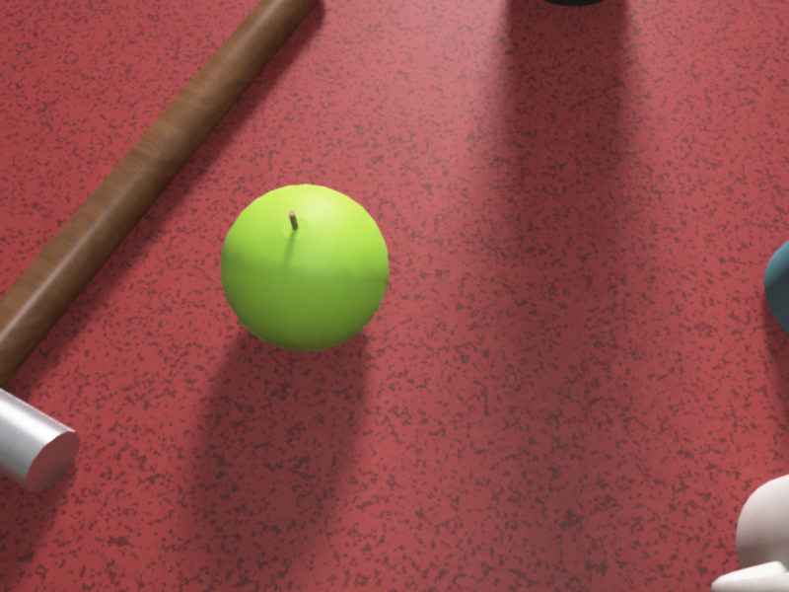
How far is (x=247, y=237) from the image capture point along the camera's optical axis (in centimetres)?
24.7

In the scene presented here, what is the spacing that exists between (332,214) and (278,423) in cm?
9.6

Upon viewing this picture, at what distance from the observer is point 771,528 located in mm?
232

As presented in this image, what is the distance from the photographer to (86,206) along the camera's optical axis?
0.973 ft

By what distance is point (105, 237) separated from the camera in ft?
0.97

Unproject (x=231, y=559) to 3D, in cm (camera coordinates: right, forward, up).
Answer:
(-6.5, 25.2, -10.5)

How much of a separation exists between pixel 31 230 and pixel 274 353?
0.477 feet

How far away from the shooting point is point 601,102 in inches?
14.09

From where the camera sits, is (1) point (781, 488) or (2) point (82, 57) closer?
(1) point (781, 488)

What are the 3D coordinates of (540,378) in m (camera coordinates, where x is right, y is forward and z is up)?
(0.066, 0.286, -0.037)

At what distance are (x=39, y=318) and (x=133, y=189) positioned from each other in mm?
73

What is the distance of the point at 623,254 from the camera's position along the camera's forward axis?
12.38 inches

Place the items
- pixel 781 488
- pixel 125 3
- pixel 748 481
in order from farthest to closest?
pixel 125 3, pixel 748 481, pixel 781 488

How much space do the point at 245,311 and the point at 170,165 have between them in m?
0.11

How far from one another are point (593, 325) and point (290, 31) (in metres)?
0.24

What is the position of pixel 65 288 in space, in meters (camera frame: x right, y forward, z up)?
(-0.149, 0.285, 0.003)

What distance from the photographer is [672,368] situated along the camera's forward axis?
11.33 inches

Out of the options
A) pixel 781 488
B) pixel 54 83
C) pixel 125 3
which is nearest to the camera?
pixel 781 488

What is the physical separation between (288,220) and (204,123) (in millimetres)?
118

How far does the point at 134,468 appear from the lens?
0.27 meters

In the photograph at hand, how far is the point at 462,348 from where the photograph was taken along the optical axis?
0.958ft

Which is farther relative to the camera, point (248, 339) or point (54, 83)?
point (54, 83)

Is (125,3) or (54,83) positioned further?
(125,3)
